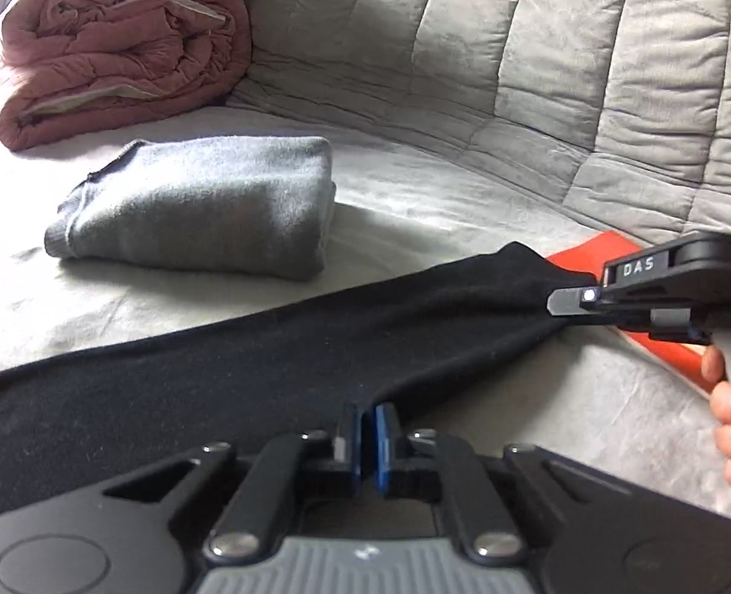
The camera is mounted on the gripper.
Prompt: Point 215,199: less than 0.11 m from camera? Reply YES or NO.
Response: NO

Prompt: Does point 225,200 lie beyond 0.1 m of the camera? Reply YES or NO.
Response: YES

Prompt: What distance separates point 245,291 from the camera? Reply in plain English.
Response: Point 245,291 is at a depth of 0.269 m.

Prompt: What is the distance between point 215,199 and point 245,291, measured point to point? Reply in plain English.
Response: In the real scene, point 215,199 and point 245,291 are separated by 0.060 m, point to point.

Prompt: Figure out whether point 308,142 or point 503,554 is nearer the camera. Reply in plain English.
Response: Of point 308,142 and point 503,554, the one nearer the lens is point 503,554.

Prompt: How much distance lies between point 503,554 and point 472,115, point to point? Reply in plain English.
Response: The distance separating point 503,554 and point 472,115 is roughly 0.587 m.

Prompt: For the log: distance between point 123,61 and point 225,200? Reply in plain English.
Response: The 3D distance between point 123,61 and point 225,200 comes to 0.588 m.

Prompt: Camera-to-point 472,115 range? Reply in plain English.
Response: Point 472,115 has a depth from the camera of 0.557 m.

